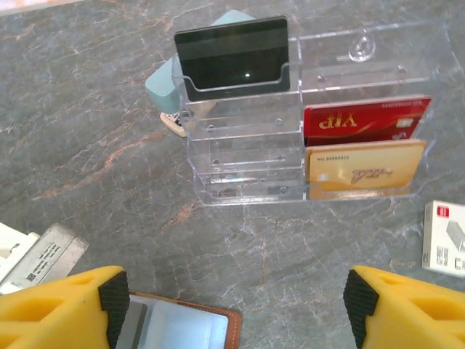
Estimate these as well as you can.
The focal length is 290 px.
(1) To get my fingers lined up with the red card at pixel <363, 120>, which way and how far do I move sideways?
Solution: Right by 101 mm
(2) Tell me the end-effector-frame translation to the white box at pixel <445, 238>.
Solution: Right by 166 mm, then down by 73 mm, then forward by 109 mm
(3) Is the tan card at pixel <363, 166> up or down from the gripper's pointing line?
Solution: Down
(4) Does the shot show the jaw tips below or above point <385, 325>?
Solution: Above
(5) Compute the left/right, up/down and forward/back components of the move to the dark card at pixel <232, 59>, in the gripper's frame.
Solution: Left by 2 mm, then up by 55 mm, then forward by 164 mm
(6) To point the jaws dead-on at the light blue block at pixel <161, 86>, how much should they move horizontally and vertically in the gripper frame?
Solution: Left by 69 mm, then up by 29 mm
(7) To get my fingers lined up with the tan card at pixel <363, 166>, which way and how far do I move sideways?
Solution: Right by 105 mm
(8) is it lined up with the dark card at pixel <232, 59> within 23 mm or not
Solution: No
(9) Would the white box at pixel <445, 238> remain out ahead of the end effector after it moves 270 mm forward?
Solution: No
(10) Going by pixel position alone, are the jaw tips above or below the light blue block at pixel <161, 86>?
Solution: Below
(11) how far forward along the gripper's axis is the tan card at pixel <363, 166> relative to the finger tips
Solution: 143 mm
